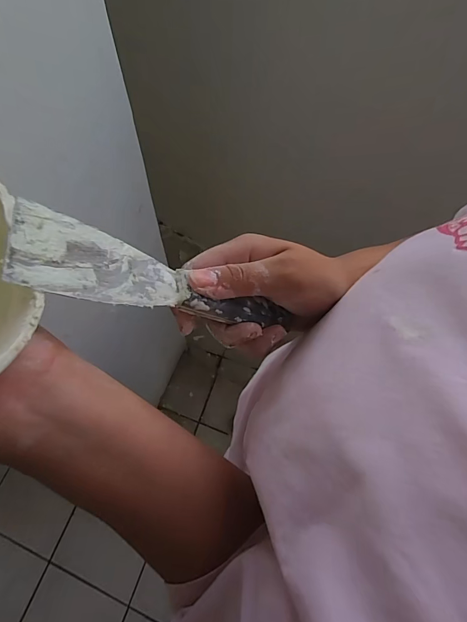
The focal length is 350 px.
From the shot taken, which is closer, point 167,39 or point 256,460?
point 256,460

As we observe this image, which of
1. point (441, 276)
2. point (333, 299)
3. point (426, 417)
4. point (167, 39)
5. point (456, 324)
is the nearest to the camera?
point (426, 417)

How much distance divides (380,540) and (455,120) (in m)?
0.761

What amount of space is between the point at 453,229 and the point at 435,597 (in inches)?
7.35

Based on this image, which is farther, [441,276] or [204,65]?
[204,65]

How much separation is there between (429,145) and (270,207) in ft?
2.663

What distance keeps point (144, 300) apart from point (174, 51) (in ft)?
1.916

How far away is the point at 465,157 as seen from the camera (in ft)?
2.445

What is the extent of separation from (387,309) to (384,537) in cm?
11.4

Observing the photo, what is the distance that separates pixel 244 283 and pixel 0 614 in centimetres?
156.2

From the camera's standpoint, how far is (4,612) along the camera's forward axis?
3.690ft

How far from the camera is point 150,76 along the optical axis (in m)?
0.619

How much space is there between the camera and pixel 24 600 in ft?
3.803

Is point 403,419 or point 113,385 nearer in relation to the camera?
point 403,419

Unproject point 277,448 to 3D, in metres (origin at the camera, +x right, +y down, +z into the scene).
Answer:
(0.022, 0.074, 0.201)

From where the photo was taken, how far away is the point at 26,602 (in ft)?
3.789

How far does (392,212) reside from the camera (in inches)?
58.26

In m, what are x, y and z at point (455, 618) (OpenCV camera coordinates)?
(0.064, 0.091, 0.117)

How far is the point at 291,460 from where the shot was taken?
190mm

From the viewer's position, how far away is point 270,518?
18.8 cm

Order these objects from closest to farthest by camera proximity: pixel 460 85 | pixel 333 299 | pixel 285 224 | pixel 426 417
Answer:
pixel 426 417
pixel 333 299
pixel 460 85
pixel 285 224

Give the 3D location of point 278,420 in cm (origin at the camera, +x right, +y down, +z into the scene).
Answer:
(2.4, 6.2, 21.2)

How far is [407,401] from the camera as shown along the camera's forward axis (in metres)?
0.167
